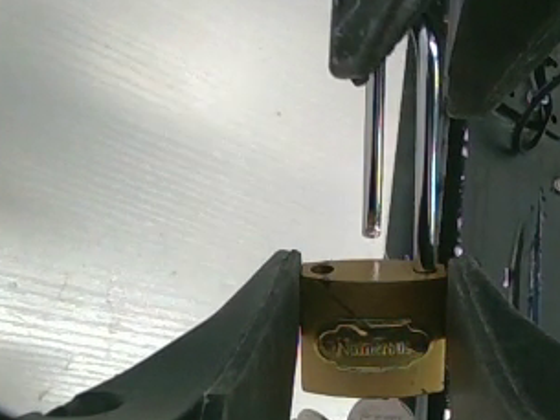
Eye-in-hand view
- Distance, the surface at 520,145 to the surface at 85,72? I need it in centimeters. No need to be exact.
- 24 centimeters
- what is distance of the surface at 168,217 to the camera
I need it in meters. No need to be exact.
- 0.28 meters
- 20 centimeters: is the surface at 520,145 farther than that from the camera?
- yes
